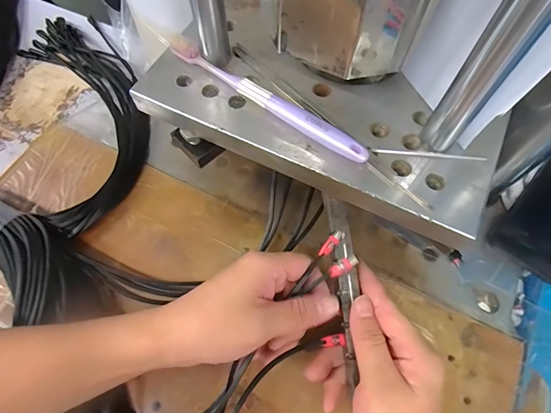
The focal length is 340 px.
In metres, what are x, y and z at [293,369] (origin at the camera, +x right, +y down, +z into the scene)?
(0.015, 0.139, 0.292)

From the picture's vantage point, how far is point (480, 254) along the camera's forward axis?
1.112ft

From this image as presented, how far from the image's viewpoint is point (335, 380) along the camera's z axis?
26.4 cm

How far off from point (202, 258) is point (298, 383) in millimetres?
141

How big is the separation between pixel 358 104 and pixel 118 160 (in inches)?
9.92

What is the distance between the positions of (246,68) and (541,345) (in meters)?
0.353

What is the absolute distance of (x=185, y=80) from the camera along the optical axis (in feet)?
0.917

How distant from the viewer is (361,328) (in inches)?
9.73

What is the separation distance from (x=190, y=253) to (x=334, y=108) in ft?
0.626

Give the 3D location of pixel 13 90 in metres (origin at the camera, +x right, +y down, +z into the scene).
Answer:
(-0.362, -0.160, 0.464)

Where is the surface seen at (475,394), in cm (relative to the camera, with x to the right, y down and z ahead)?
(16.8, 15.8, 29.1)

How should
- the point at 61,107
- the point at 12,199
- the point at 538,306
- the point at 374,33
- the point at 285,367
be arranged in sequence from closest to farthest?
the point at 374,33, the point at 285,367, the point at 538,306, the point at 12,199, the point at 61,107

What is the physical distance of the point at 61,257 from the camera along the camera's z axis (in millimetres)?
302

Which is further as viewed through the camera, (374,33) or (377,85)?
(377,85)

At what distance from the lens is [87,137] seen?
1.284 ft

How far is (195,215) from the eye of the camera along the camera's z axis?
0.352 meters

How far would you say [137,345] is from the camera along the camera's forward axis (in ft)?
0.728

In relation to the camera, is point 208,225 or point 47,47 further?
point 47,47

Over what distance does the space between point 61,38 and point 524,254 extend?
75.4cm

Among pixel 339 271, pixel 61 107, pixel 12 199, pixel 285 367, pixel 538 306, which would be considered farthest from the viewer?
pixel 61 107

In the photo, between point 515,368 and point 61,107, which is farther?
point 61,107

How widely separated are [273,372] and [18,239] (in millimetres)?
252

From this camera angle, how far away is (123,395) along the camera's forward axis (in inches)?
10.67
